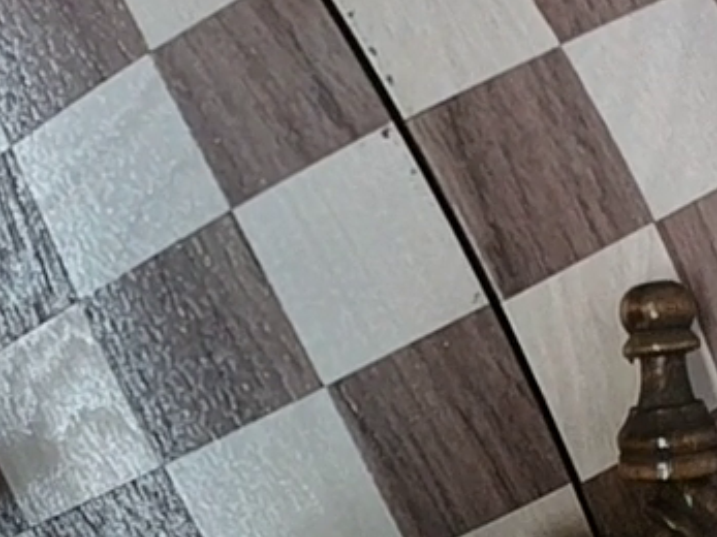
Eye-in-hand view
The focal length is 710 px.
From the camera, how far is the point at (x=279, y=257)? The camera is 107 millimeters from the point at (x=279, y=257).
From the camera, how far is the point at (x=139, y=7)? The camera is 110 millimeters from the point at (x=139, y=7).
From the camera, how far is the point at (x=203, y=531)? The camera is 107 millimeters from the point at (x=203, y=531).
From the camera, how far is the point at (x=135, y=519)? The camera is 108 millimeters from the point at (x=135, y=519).
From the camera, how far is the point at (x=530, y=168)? The camera is 104 millimeters from the point at (x=530, y=168).
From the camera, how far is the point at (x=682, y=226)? The camera is 102 millimeters from the point at (x=682, y=226).
